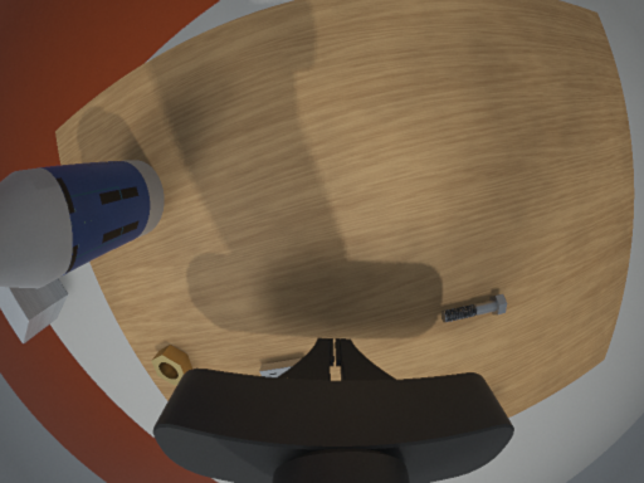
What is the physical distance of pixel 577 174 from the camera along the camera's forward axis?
13.1cm

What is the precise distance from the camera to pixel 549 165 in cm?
13.1

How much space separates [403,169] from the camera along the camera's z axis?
0.14 meters

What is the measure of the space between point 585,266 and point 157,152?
1.033 ft

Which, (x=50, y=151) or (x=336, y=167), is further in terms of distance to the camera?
(x=50, y=151)

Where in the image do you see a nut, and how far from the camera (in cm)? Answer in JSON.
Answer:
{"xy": [174, 359], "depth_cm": 16.0}

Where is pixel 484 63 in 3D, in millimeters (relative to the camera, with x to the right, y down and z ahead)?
(94, -103, 117)

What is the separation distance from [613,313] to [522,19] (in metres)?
0.29

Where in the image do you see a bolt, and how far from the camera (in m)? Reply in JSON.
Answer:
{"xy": [476, 308], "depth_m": 0.148}

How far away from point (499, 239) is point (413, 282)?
62mm

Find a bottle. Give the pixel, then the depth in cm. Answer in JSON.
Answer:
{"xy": [72, 216], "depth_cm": 7.2}

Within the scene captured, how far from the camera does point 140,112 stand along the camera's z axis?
0.13 m

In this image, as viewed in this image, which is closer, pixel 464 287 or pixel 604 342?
pixel 464 287

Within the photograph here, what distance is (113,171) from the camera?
4.03 inches

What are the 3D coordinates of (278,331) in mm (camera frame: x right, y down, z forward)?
(-27, 56, 163)

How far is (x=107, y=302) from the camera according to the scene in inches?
6.39

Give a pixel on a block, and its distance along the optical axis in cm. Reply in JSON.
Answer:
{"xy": [32, 307], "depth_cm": 12.2}

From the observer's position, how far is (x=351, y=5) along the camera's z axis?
111mm

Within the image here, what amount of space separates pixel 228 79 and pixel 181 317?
148mm

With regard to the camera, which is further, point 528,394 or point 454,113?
point 528,394

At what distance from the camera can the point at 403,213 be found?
0.14m
